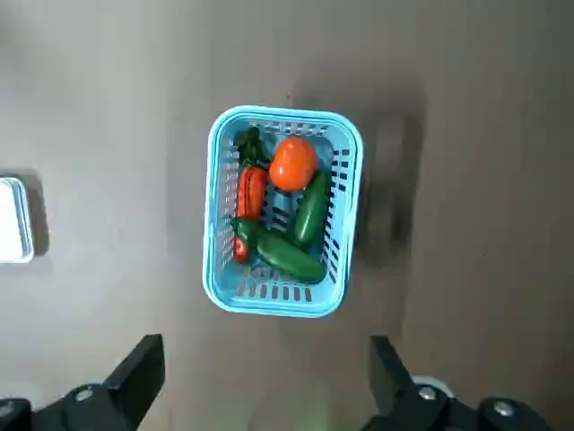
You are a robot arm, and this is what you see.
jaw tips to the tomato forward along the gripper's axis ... 37.4 centimetres
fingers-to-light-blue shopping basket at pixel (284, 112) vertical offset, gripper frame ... up 15.2 centimetres
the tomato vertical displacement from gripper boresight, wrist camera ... up 9.2 centimetres
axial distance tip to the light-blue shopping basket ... 30.0 centimetres
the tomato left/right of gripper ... right
